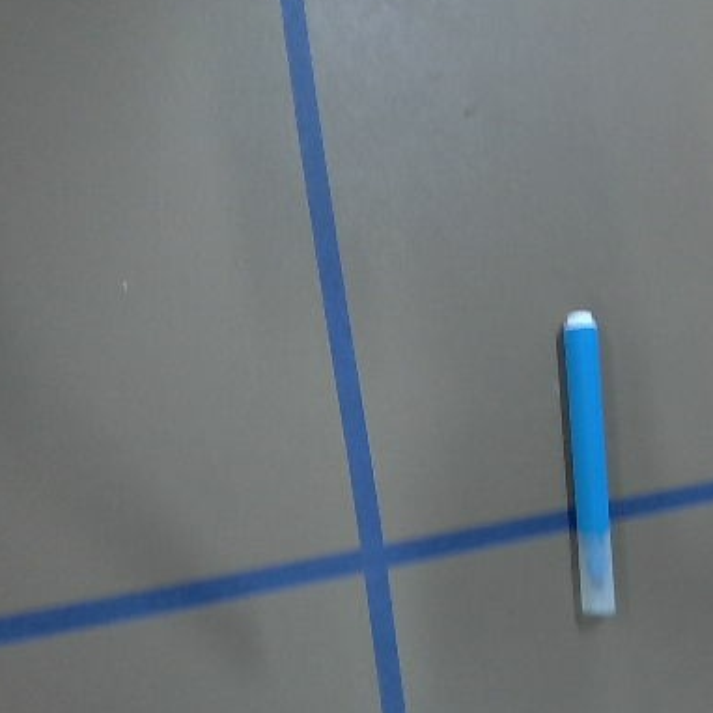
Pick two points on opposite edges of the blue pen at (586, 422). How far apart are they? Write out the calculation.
True span ≈ 14.1 cm
Edge pixels: (579, 310), (598, 614)
Span in pixels = √((598 - 579)² + (614 - 310)²) = 305 px
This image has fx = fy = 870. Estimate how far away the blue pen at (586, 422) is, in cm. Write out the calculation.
Distance from the camera = focal length · true span / span in pixels = 870 · 14.1 / 305 = 40.2 cm
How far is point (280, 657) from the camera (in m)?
0.351
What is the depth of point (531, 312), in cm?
40.3
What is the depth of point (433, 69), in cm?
39.4
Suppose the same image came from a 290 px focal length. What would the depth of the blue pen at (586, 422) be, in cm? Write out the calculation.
Distance from the camera = focal length · true span / span in pixels = 290 · 14.1 / 305 = 13.4 cm
